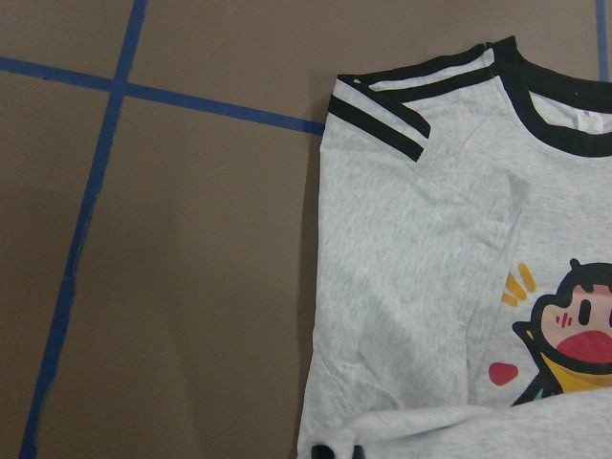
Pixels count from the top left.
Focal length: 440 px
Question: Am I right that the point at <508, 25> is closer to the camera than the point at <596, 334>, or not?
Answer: no

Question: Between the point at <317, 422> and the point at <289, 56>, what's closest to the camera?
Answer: the point at <317, 422>

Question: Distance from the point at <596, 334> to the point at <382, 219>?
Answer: 186 mm

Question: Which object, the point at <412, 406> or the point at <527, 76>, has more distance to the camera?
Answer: the point at <527, 76>

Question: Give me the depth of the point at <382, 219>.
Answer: 318 mm

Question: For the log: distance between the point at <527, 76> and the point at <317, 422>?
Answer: 315 mm

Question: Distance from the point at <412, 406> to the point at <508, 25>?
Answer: 327 mm

